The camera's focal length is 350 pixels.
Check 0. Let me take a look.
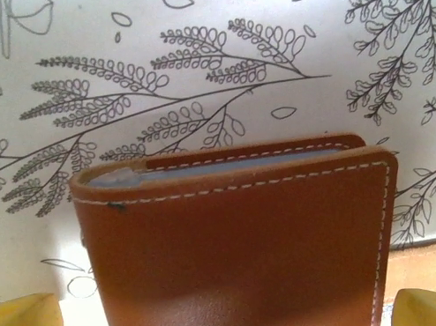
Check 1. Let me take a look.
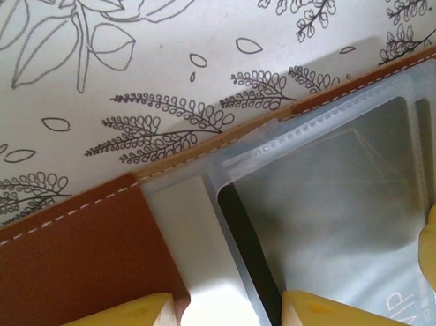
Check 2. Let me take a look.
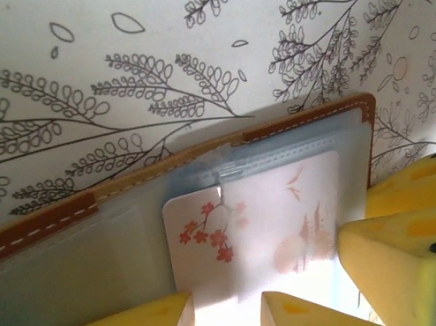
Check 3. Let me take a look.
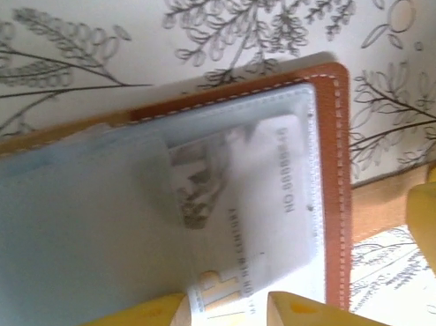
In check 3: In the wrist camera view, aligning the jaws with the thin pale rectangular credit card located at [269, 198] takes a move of 1.2 cm to the right and 2.7 cm up.
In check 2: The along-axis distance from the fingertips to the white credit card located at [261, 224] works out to 1.2 cm.
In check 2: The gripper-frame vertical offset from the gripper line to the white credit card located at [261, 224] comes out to 1.9 cm up.
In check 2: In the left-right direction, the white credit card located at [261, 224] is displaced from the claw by 1.0 cm to the right.
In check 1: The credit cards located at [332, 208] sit 4.0 cm from the gripper's fingertips.
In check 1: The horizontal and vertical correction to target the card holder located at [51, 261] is 4.0 cm to the left and 2.1 cm up.
